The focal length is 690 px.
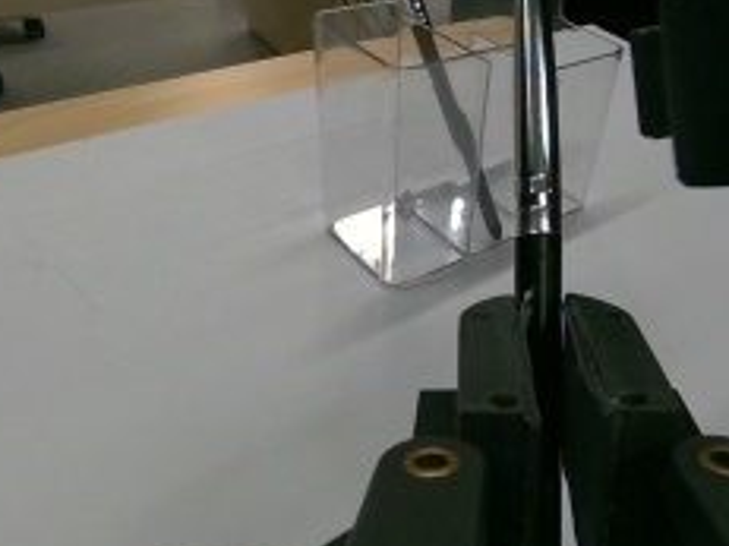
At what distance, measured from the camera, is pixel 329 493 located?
0.740 ft

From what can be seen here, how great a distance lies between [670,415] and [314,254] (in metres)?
0.26

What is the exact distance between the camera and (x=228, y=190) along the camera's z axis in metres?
0.37

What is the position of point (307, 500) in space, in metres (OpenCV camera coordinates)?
(-0.018, 0.074, 0.224)

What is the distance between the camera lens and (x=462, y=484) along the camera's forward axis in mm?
65

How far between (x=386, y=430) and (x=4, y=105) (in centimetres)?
175.1

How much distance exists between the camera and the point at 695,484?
0.06 m

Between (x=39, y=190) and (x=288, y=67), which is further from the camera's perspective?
(x=288, y=67)

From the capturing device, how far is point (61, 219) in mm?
346

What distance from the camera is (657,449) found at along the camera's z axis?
7.0 centimetres

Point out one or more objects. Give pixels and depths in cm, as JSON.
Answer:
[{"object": "brush", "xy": [534, 127], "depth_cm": 9.1}]

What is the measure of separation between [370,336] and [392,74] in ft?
0.34

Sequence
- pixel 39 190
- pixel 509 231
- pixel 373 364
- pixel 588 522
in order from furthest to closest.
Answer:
pixel 39 190, pixel 509 231, pixel 373 364, pixel 588 522

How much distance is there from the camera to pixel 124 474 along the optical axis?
23.5 cm

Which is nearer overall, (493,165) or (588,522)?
(588,522)

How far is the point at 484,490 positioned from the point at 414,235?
0.23 metres

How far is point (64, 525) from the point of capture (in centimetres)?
22.1

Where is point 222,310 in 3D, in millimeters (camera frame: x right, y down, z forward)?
(-57, 16, 296)
